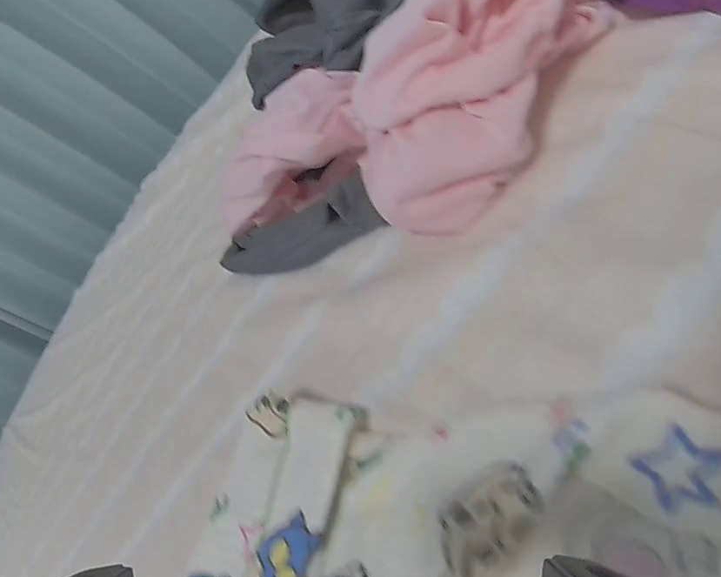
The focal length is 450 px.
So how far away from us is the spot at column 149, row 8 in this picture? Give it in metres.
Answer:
Its depth is about 1.098 m.
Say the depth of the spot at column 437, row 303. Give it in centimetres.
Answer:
I'd estimate 21.4 cm.
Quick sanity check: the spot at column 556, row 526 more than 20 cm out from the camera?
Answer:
No
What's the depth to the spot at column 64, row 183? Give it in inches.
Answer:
The depth is 46.8 in.
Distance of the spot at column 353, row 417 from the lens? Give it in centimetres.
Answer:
Maybe 19.7 cm.
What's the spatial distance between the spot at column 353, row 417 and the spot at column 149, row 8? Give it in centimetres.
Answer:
I get 137.5 cm.
